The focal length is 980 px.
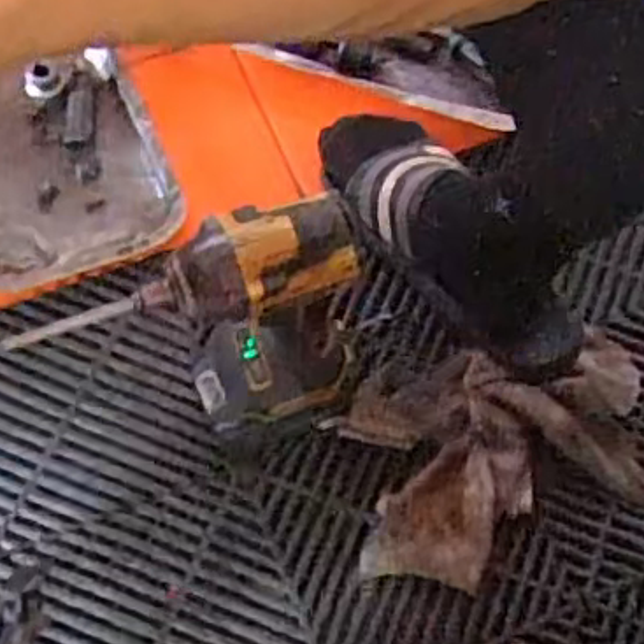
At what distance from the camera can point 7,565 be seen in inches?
28.84

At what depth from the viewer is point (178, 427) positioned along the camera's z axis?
0.78 metres

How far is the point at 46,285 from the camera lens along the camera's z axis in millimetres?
814

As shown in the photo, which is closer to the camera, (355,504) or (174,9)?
(174,9)

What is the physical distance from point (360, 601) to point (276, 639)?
67 millimetres

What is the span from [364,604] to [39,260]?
389 mm

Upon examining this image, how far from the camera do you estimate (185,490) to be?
0.76 metres

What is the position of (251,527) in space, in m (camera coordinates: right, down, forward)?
(-0.053, 0.157, 0.748)

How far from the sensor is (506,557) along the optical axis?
0.73 metres

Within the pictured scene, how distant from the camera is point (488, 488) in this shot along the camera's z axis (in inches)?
29.03

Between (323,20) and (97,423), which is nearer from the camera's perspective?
(323,20)

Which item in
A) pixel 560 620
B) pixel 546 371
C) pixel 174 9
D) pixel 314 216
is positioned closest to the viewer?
pixel 174 9

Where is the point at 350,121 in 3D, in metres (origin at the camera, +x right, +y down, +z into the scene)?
(0.025, -0.172, 0.857)

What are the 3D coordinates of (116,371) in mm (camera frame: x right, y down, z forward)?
(-163, 39, 792)

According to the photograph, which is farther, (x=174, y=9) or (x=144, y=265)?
(x=144, y=265)

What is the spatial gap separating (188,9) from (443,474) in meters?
0.47

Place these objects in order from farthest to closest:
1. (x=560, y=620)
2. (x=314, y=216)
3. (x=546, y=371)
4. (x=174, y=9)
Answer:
(x=546, y=371) > (x=560, y=620) > (x=314, y=216) > (x=174, y=9)

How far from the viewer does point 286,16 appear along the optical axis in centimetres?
36.5

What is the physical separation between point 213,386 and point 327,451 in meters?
0.10

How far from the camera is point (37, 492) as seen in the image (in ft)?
2.49

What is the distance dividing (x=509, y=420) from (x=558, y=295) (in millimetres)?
127

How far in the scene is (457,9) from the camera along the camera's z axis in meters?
0.40

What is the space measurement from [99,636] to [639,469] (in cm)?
43.2
